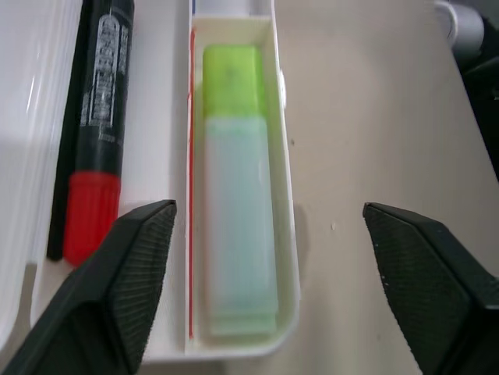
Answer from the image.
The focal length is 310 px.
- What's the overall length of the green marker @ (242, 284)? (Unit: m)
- ~0.117 meters.
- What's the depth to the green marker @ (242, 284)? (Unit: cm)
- ~10.8 centimeters.
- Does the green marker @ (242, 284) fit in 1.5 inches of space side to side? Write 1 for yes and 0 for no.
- 1
